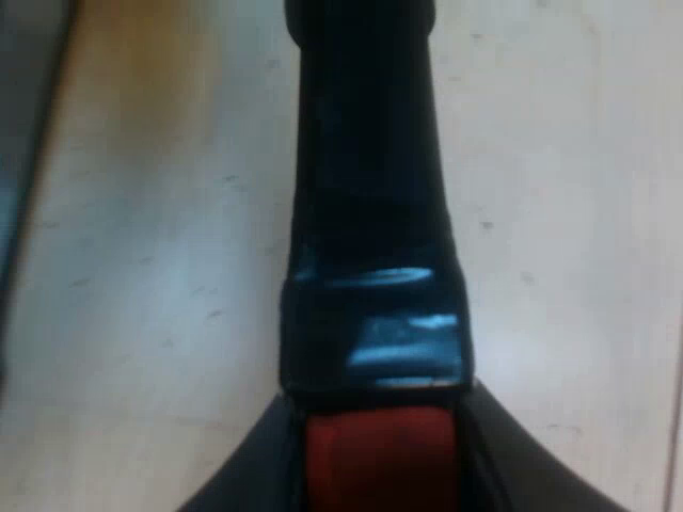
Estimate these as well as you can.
Query: hey which is further back, point (362, 494) or point (52, 222)
Result: point (52, 222)
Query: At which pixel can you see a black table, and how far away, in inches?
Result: no black table visible
